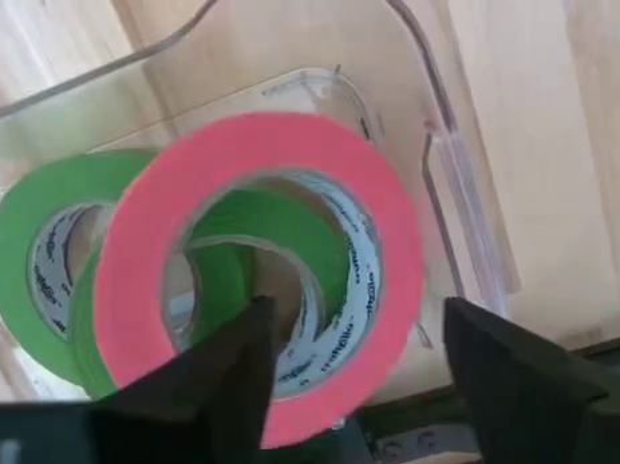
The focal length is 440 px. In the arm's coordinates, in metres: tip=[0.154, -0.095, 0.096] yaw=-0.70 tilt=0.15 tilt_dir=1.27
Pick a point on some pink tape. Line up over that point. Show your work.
Pink tape: pixel (255, 145)
Going straight down, the gripper lands at: (360, 255)
Error right in the image ≈ -0.036 m
Error up in the image ≈ 0.044 m
Image right, in the arm's axes = (cos(yaw), sin(yaw)) = (cos(-0.70), sin(-0.70)) = (0.765, -0.644)
Image up, in the arm's axes = (-sin(yaw), cos(yaw)) = (0.644, 0.765)
Move = error right × image right + error up × image up = -0.036 × (0.765, -0.644) + 0.044 × (0.644, 0.765) = (0.001, 0.057) m
Target = tip + move = (0.154, -0.095) + (0.001, 0.057) = (0.155, -0.038) m
Distance to move = √(0.001² + 0.057²) = 0.057 m
Lined up before moving (within 0.02 m)? 0.057 ≥ 0.02, so no
